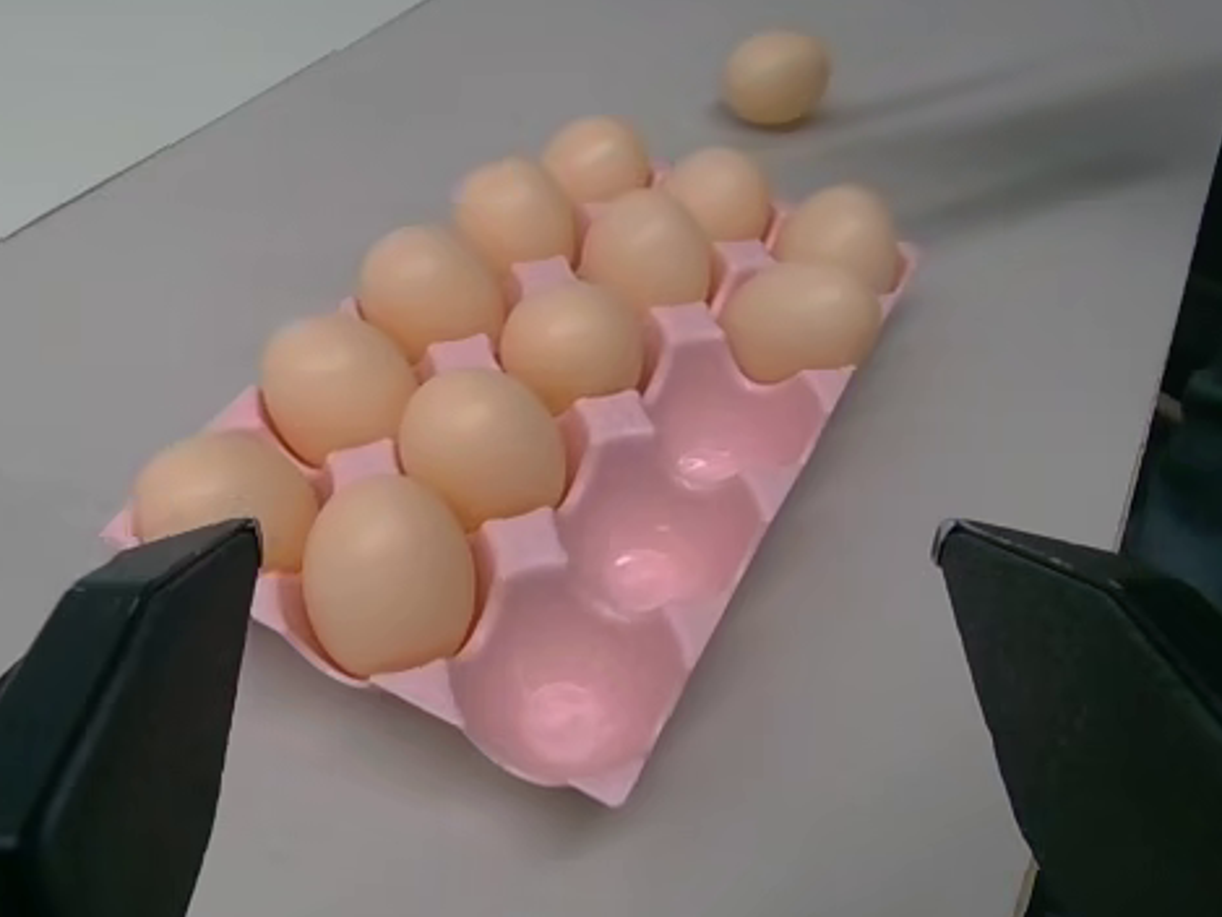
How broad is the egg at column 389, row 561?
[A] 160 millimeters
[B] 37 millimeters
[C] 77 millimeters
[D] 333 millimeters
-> B
